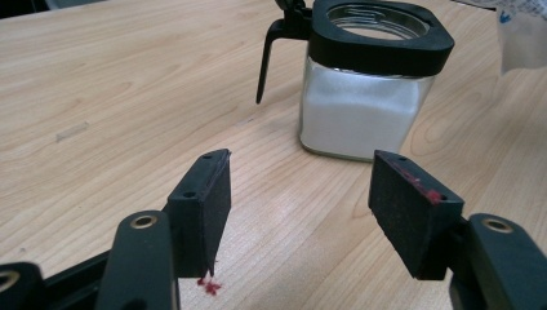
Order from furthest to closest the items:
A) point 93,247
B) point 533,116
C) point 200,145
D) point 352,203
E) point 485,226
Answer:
point 533,116
point 200,145
point 352,203
point 93,247
point 485,226

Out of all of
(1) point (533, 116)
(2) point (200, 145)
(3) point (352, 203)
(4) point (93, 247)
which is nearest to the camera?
(4) point (93, 247)

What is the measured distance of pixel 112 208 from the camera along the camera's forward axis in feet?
0.523

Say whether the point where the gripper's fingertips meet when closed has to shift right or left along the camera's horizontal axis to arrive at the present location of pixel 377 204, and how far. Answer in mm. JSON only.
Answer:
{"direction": "right", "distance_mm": 25}

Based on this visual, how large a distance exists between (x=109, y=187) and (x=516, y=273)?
0.187 metres

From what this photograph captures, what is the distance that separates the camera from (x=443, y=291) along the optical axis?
0.435 ft

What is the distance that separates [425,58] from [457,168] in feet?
0.313

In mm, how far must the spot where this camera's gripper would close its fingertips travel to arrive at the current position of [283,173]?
69

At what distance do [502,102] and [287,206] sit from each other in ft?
0.759

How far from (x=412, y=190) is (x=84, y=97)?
0.260 metres

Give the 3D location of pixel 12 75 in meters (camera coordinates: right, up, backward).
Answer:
(-0.238, 0.073, -0.253)

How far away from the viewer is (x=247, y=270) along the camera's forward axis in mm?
137

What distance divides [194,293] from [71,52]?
292 millimetres

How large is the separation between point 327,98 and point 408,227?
0.338 ft

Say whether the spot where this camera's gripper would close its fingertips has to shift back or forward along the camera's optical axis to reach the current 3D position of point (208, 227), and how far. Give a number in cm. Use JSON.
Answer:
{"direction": "back", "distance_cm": 3.9}

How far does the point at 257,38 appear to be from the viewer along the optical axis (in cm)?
33.1

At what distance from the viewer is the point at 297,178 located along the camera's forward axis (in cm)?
18.0

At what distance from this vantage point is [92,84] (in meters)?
0.249

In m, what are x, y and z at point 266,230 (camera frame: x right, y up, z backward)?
(-0.004, -0.041, -0.153)

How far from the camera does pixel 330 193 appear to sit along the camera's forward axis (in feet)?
0.566

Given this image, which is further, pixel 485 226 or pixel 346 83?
pixel 346 83

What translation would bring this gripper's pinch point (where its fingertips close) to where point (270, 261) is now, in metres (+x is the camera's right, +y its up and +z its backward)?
(-0.011, -0.046, -0.027)

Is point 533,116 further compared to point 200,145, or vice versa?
point 533,116

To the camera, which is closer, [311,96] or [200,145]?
[311,96]

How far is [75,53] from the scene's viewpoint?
0.945 feet

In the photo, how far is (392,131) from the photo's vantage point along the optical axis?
171 millimetres

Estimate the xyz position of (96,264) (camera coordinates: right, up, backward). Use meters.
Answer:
(-0.039, -0.024, -0.061)
